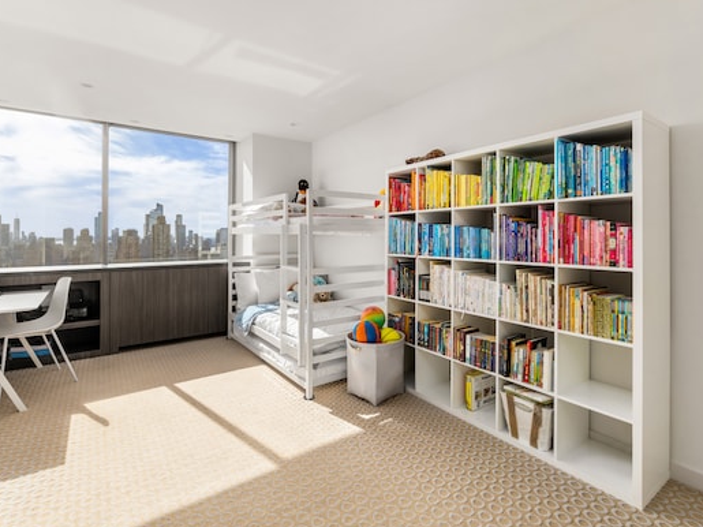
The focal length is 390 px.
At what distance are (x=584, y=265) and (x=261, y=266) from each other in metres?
3.65

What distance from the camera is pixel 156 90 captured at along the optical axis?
11.0 feet

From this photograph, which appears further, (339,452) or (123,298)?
(123,298)

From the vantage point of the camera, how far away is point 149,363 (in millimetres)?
3752

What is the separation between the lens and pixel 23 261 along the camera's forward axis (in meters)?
3.78

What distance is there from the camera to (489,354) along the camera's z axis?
2.59 m

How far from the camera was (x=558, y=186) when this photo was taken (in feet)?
7.21

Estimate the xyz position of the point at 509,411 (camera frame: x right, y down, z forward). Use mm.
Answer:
(948, 899, 2454)

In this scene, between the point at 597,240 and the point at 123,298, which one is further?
the point at 123,298

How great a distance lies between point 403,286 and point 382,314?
298mm

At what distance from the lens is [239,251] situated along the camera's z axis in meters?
5.11

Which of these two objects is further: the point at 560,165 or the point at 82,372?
the point at 82,372

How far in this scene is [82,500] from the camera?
5.69 feet

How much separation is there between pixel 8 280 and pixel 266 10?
3.39 meters

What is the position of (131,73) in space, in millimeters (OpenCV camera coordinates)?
(-1760, -1520, 2998)

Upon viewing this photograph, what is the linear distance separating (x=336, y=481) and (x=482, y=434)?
3.49ft

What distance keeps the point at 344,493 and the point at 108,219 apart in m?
3.97

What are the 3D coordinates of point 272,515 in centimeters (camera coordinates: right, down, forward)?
(-36, 113, 172)

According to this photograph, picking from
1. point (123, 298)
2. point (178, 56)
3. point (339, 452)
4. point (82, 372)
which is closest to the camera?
point (339, 452)

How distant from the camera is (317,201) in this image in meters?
5.05

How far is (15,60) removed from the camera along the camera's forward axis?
108 inches

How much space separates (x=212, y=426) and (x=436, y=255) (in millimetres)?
1937

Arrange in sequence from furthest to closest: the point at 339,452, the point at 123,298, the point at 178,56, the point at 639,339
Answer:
the point at 123,298, the point at 178,56, the point at 339,452, the point at 639,339
